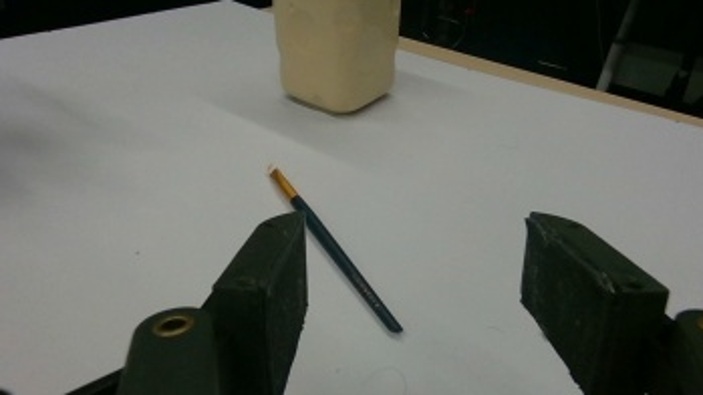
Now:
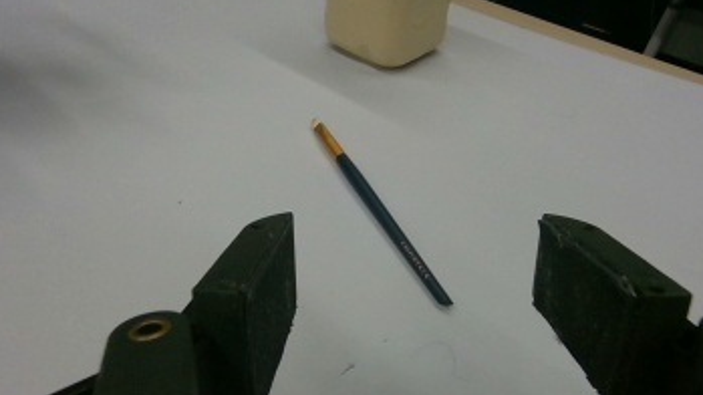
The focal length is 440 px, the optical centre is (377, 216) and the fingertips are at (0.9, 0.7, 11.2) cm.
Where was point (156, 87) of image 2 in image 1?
[116, 147]
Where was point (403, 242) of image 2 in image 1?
[355, 275]
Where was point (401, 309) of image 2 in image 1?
[353, 339]
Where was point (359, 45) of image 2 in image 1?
[313, 94]
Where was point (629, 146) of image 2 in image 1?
[571, 170]
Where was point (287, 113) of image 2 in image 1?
[243, 162]
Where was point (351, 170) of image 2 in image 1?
[304, 210]
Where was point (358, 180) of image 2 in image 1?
[311, 219]
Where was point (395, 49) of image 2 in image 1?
[347, 95]
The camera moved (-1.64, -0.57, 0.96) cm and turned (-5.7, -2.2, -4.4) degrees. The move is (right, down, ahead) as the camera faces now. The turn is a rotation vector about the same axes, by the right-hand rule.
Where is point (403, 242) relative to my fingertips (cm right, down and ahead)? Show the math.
Match in image 1: (355, 275)
Lens distortion: small
Corrected for the turn = (355, 275) rotated by (5.7, 2.2, 4.4) degrees = (369, 230)
Parallax in x = 369 - 403 = -34 px
Pixels from centre = 369 - 377 = -8 px
Depth = (focal length * move right - pixels from centre * move ahead) / parallax = (440 * (-1.64) - (-8) * 0.96) / (-34) = (-721.6 - (-7.68)) / (-34) = -713.92 / (-34) = 21.0 cm
Right of the camera = (x - centre x) * depth / focal length = (403 - 377) * 21.0 / 440 = 1.2 cm
Down from the camera = (y - centre y) * depth / focal length = (242 - 216) * 21.0 / 440 = 1.2 cm
Offset = (right, down, depth) - fingertips = (1.2, 1.2, 21.0) - (0.9, 0.7, 11.2) = (0.3, 0.5, 9.8) cm
Between the fingers? no
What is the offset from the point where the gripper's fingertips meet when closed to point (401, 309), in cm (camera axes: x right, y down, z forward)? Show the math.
Match in image 1: (353, 339)
Lens distortion: small
Corrected for the turn = (353, 339) rotated by (5.7, 2.2, 4.4) degrees = (363, 291)
Parallax in x = 363 - 401 = -38 px
Pixels from centre = 363 - 377 = -14 px
Depth = (focal length * move right - pixels from centre * move ahead) / parallax = (440 * (-1.64) - (-14) * 0.96) / (-38) = (-721.6 - (-13.44)) / (-38) = -708.16 / (-38) = 18.6 cm
Right of the camera = (x - centre x) * depth / focal length = (401 - 377) * 18.6 / 440 = 1.0 cm
Down from the camera = (y - centre y) * depth / focal length = (309 - 216) * 18.6 / 440 = 3.9 cm
Offset = (right, down, depth) - fingertips = (1.0, 3.9, 18.6) - (0.9, 0.7, 11.2) = (0.1, 3.2, 7.4) cm
Between the fingers? no
